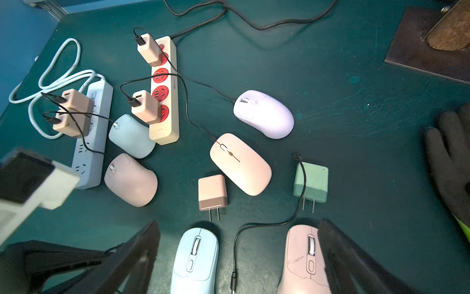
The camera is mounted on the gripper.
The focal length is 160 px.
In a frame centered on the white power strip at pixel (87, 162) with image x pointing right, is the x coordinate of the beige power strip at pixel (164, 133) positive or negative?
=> positive
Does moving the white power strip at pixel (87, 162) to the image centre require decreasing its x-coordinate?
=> no
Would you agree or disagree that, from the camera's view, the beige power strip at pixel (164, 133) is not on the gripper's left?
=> disagree
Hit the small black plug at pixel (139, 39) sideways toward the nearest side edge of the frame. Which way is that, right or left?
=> left
